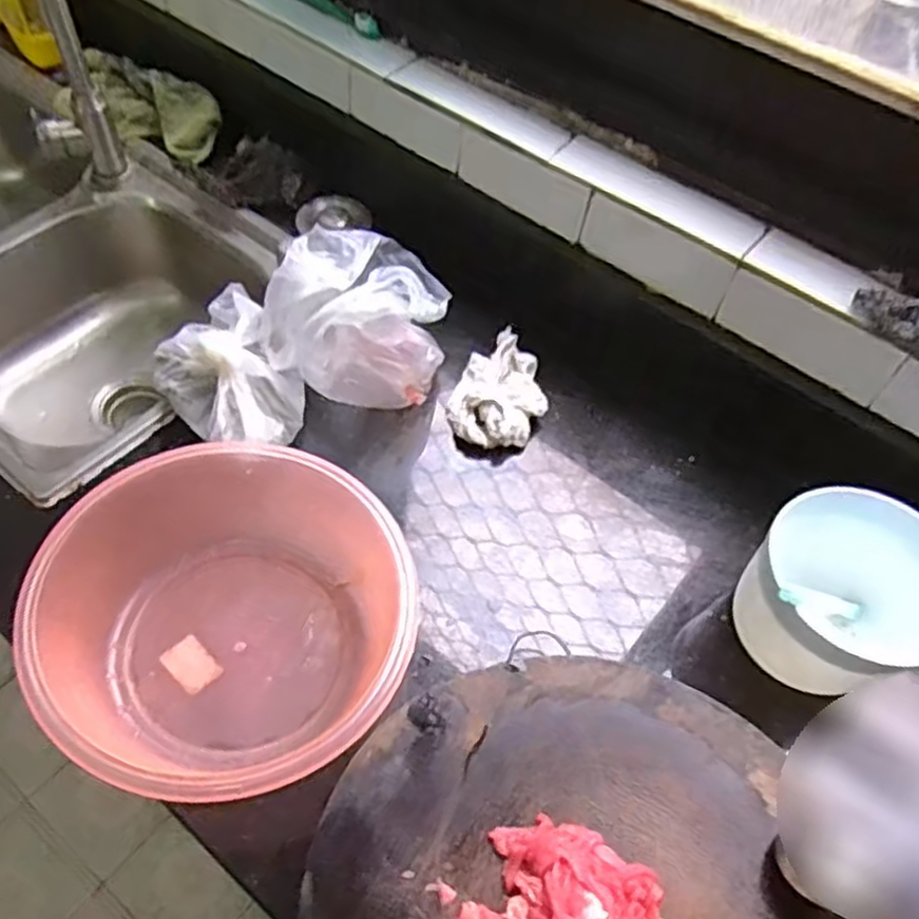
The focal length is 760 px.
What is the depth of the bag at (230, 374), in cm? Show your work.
Edges: (187, 325), (289, 445)
True size ~ 14.8 cm
Size in pixels = sqrt((289 - 187)**2 + (445 - 325)**2) = 157 px
Distance = focal length * true size / size in pixels = 760 * 14.8 / 157 = 71.6 cm
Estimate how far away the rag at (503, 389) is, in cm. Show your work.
Edges: (507, 327), (507, 452)
True size ~ 12.3 cm
Size in pixels = 452 - 327 = 125 px
Distance = focal length * true size / size in pixels = 760 * 12.3 / 125 = 74.8 cm
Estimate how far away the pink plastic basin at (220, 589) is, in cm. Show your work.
Edges: (12, 623), (419, 623)
True size ~ 30.7 cm
Size in pixels = 419 - 12 = 407 px
Distance = focal length * true size / size in pixels = 760 * 30.7 / 407 = 57.3 cm
